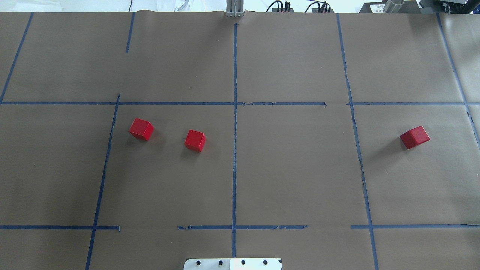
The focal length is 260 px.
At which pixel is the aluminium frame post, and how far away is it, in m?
(234, 8), 0.992 m
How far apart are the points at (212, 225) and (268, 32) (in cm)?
72.6
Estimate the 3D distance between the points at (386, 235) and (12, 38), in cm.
144.8
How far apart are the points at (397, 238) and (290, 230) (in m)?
0.306
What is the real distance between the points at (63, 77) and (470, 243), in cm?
139.6
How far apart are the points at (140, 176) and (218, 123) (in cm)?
29.2
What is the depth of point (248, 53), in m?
0.975
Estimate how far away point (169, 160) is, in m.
0.827
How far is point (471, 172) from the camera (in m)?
0.821
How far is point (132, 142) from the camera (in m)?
0.849
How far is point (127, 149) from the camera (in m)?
0.832
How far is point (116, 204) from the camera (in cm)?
77.6
